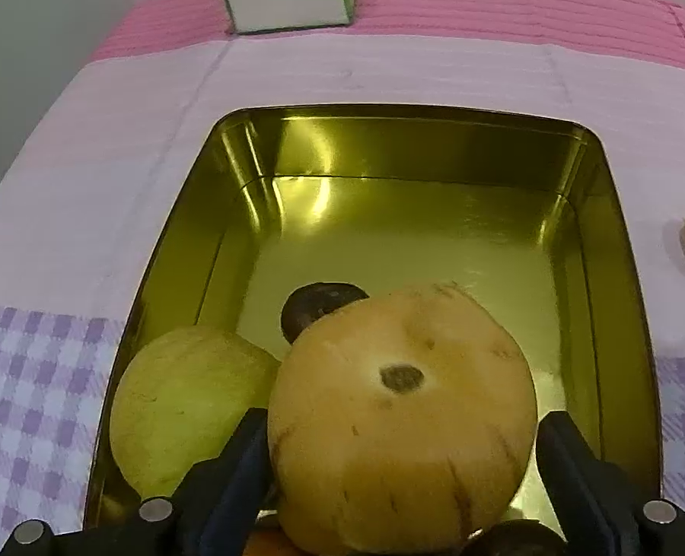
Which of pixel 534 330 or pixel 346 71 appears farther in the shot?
pixel 346 71

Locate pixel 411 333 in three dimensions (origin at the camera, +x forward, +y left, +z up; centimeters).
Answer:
(9.3, -1.4, -1.1)

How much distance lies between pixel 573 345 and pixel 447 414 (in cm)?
12.2

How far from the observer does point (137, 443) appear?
122 mm

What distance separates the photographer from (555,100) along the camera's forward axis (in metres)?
0.260

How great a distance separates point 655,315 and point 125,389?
216 mm

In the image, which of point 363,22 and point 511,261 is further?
point 363,22

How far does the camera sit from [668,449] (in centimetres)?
14.8

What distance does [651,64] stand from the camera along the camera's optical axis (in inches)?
10.98

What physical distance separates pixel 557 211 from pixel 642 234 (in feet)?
0.159

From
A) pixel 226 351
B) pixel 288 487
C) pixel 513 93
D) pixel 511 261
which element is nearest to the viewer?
pixel 288 487

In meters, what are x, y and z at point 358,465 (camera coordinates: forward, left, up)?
(0.078, -0.002, -0.033)

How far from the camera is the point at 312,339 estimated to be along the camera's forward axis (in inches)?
3.84

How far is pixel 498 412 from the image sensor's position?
0.277 ft

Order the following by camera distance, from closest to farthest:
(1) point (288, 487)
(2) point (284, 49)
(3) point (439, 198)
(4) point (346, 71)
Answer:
(1) point (288, 487), (3) point (439, 198), (4) point (346, 71), (2) point (284, 49)

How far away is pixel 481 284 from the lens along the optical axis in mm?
198

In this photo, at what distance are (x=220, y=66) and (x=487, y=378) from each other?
31.6 cm

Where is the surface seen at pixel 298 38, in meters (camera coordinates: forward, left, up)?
(0.326, 0.038, 0.183)

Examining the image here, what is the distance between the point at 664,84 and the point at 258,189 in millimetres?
297

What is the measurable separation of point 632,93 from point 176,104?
317mm

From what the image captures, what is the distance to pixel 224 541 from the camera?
0.071 meters

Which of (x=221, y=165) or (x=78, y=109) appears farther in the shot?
(x=78, y=109)

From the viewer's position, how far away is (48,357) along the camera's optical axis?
0.679ft
